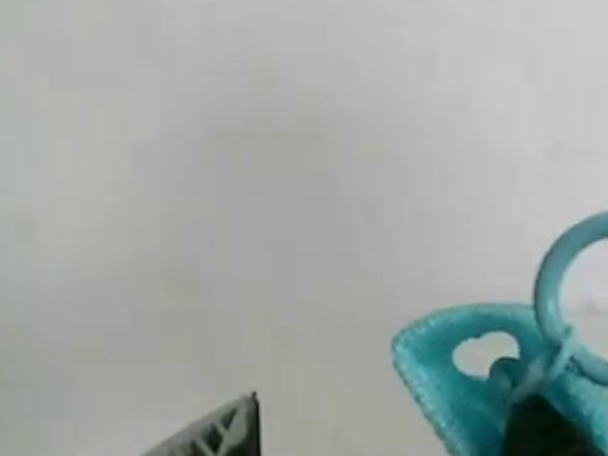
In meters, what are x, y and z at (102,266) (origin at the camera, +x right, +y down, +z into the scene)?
(-0.087, 0.017, 0.340)

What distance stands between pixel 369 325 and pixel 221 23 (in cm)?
14.7

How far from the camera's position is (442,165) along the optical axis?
312mm

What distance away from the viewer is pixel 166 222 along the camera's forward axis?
33.6 cm

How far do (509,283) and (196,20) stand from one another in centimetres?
17.5

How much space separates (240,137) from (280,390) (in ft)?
0.351

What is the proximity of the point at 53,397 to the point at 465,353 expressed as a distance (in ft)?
0.571

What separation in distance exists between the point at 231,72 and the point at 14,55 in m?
0.108

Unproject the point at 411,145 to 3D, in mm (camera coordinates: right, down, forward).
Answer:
(43, -33, 316)

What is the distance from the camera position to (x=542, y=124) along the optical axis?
0.305m

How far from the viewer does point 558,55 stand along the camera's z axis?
0.309 m

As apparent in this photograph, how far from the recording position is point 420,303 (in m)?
0.304

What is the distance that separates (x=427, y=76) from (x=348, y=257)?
8.0cm

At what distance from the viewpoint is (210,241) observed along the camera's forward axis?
33.0 cm

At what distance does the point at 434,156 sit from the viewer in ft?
1.028

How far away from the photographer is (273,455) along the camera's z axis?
1.008 ft

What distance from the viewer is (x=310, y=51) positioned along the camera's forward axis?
0.334m

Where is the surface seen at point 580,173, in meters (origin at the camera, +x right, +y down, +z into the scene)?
(0.104, -0.020, 0.299)
